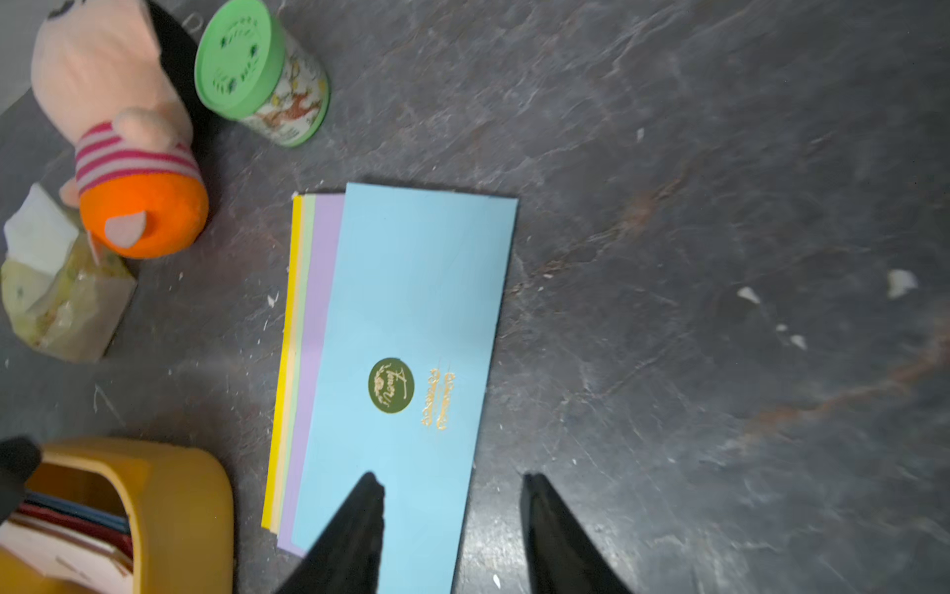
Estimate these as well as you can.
Robot self-check: advance 9 cm in gripper direction; still short of the light blue envelope located at (423, 244)? Reply YES or NO.
YES.
Would the jaws have to travel up or down in the wrist-cam image to be aimed directly at the light blue envelope located at (423, 244)?
up
Where does the light blue envelope located at (423, 244) sit laterally compared with the fingertips (centimetres)? Leave out the unit. Positive means right.
-2.4
